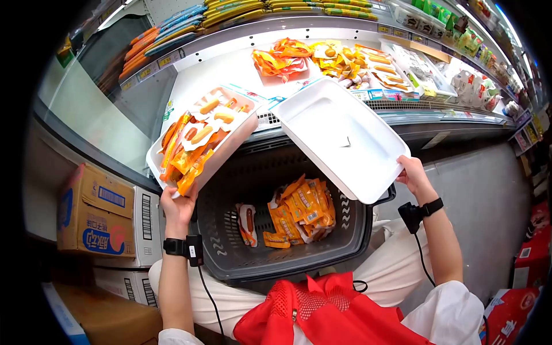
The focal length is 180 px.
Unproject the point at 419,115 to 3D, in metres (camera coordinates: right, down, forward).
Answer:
(0.545, -0.298, 0.575)

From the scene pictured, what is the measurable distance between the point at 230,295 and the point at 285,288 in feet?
0.441

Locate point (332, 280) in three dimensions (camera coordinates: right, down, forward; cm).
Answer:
(10.4, 25.0, 40.9)

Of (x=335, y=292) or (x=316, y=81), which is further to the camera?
(x=316, y=81)

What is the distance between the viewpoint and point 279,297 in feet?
1.016

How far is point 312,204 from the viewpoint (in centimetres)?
63.5

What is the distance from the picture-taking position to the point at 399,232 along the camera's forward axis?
1.454ft

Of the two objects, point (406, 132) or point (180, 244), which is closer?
point (180, 244)

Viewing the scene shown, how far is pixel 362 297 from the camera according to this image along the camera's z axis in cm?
27.6

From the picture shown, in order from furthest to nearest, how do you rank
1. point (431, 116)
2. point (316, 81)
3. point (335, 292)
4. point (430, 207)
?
1. point (431, 116)
2. point (316, 81)
3. point (335, 292)
4. point (430, 207)

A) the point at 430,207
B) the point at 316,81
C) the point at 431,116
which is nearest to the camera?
the point at 430,207

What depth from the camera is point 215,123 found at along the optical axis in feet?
1.311

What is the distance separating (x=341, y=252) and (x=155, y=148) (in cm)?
59.0

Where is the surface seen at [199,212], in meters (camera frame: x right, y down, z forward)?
(-0.277, 0.082, 0.472)

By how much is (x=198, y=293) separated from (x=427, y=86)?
1050mm

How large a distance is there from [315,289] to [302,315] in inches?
3.63

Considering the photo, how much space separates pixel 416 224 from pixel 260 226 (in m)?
0.620

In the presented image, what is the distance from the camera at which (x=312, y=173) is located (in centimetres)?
69.7

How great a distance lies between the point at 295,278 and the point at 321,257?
0.149 m

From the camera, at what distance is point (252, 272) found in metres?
0.400

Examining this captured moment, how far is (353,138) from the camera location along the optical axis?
1.549 ft

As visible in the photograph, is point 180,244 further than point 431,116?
No

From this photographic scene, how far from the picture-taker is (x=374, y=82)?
21.55 inches
